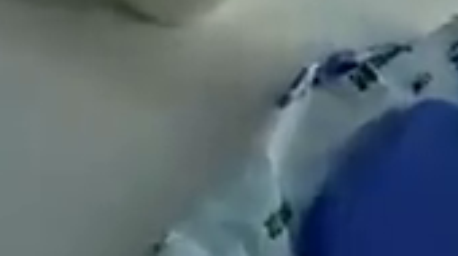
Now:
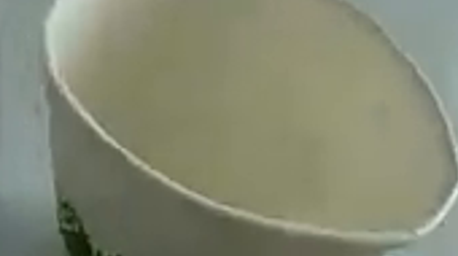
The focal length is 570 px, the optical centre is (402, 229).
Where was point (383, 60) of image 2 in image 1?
out of view
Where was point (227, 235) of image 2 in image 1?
out of view
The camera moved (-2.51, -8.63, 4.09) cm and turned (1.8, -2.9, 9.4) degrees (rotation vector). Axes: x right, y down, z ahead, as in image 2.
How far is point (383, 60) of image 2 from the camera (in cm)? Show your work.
Match in image 1: out of view, so can't triangulate
Estimated depth: about 10.8 cm
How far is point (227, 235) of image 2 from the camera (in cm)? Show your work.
Match in image 1: out of view, so can't triangulate
Estimated depth: about 7.0 cm
